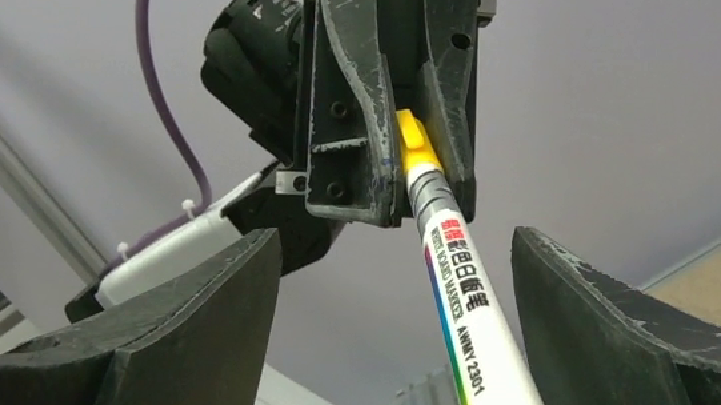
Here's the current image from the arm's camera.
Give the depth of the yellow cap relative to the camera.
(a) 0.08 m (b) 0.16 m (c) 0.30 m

b

